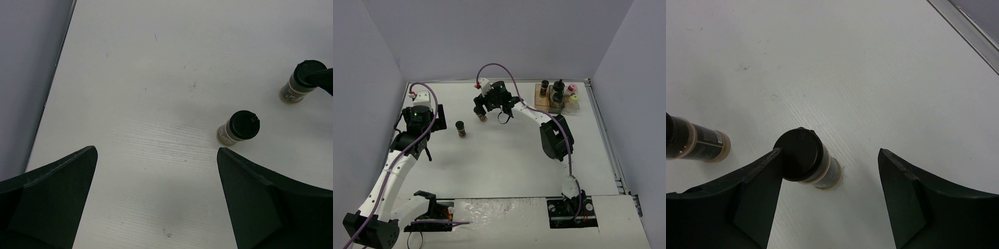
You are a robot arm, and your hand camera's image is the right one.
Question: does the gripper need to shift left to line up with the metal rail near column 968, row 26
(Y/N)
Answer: N

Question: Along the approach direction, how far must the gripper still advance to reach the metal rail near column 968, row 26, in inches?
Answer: 9.0in

